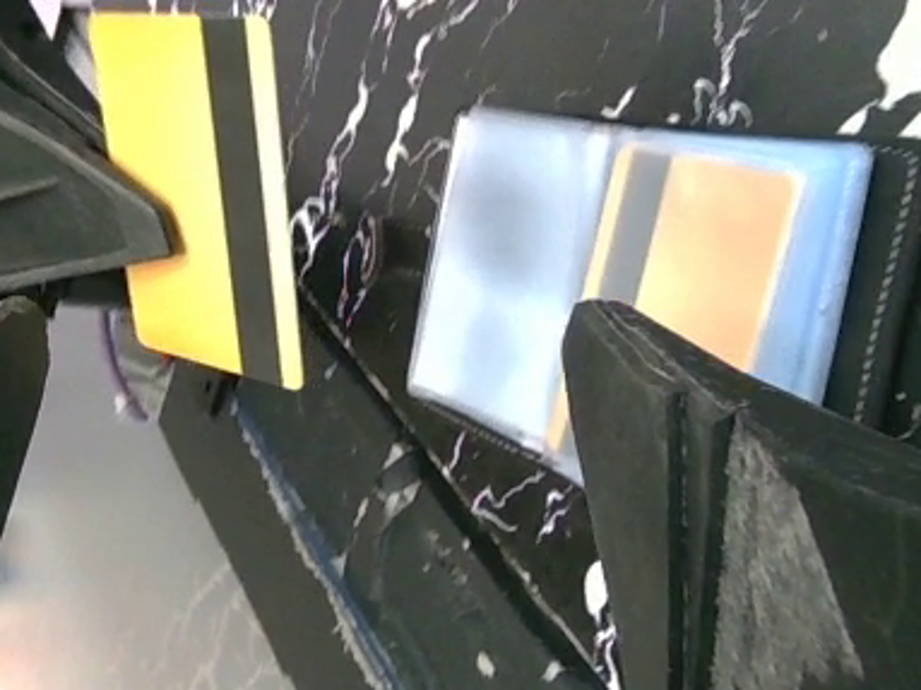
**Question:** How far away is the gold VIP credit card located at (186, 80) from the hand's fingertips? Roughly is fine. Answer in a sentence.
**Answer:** I estimate 0.08 m.

